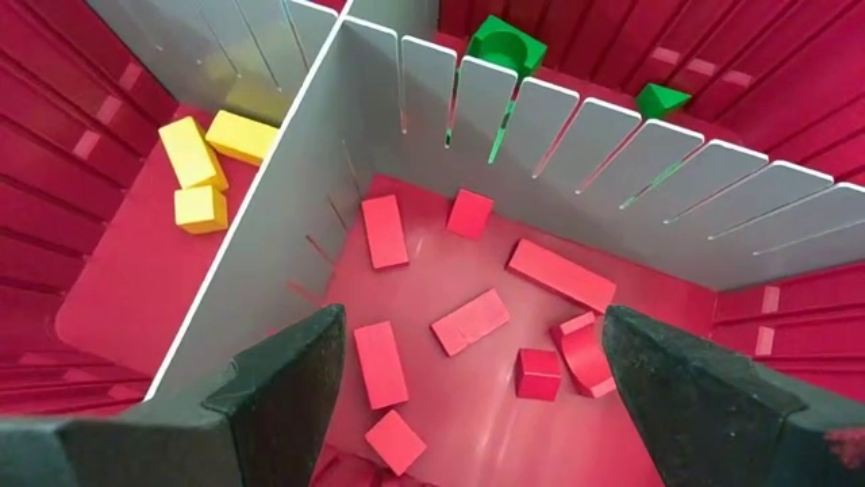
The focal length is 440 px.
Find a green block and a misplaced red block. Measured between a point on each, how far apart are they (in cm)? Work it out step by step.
Green block: at (503, 45), depth ≈ 40.1 cm
Misplaced red block: at (538, 264), depth ≈ 37.4 cm
Offset across the image ≈ 20.2 cm
Depth offset = 40.1 - 37.4 = 2.7 cm
Total distance = √(offset across the image² + depth offset²) = √(20.2² + 2.7²) = 20.4 cm
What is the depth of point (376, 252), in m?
0.369
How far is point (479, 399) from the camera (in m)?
0.357
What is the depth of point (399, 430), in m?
0.322
